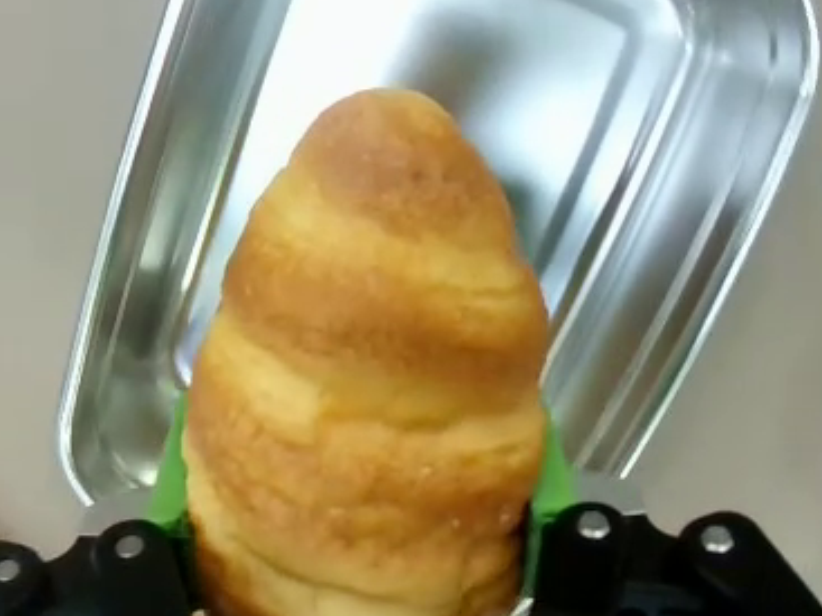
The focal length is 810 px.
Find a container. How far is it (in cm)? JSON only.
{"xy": [677, 216], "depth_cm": 18.1}
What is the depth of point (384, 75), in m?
0.204
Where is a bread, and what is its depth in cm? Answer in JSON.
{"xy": [368, 395], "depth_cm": 9.9}
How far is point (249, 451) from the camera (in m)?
0.100
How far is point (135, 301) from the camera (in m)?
0.195
